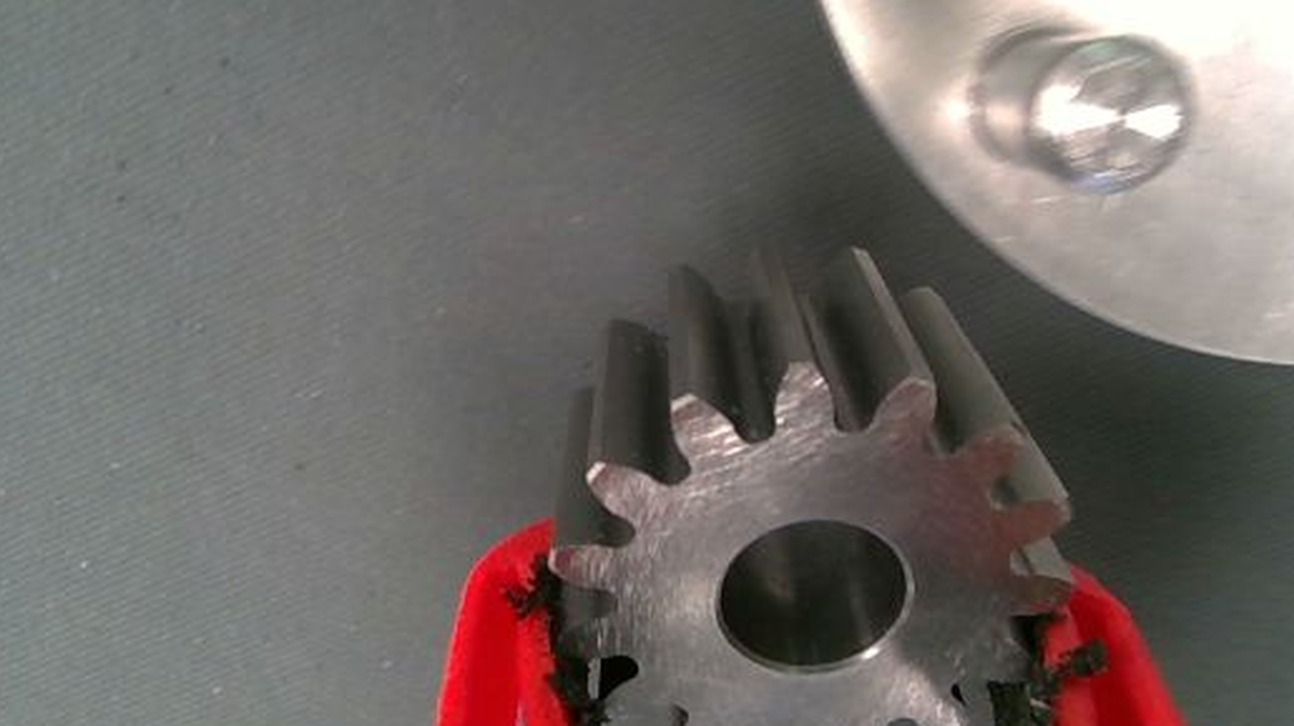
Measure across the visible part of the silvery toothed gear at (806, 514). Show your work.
Real size ≈ 3.9 cm
Endpoints: (556, 541), (1061, 487)
Apparent size = √((1061 − 556)² + (541 − 487)²) = 508 px
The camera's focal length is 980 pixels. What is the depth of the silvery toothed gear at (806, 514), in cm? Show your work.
Depth = focal length × real size / apparent size = 980 × 3.9 / 508 = 7.5 cm
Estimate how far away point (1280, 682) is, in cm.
14.0
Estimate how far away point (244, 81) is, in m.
0.120
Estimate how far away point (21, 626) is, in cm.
14.5
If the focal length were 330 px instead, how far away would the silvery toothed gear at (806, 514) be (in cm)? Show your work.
Depth = focal length × real size / apparent size = 330 × 3.9 / 508 = 2.5 cm
